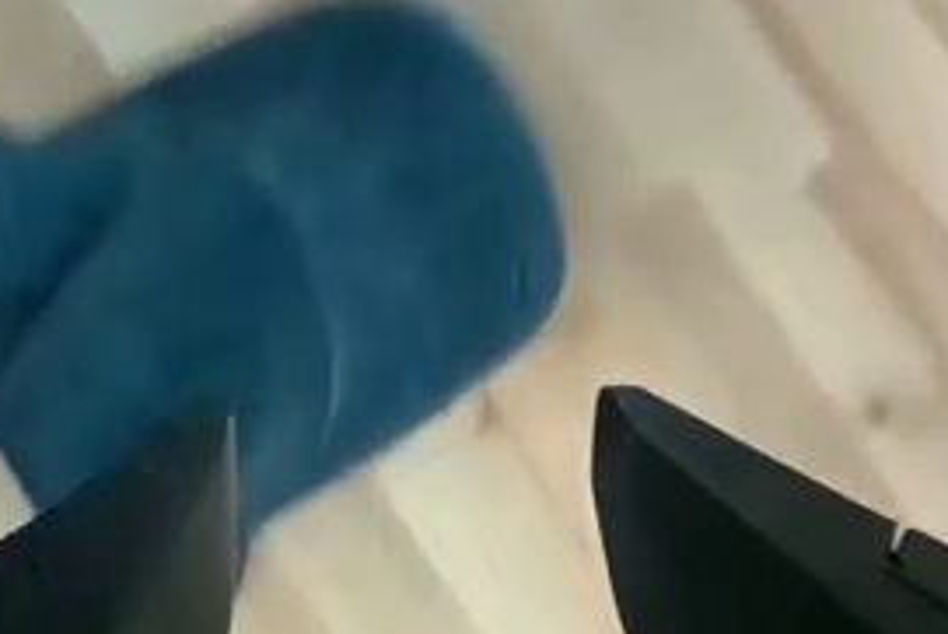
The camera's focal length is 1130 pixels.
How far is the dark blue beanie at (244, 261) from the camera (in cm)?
36.2
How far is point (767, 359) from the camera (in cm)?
35.7
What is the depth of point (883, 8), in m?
0.35
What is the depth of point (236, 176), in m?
0.34
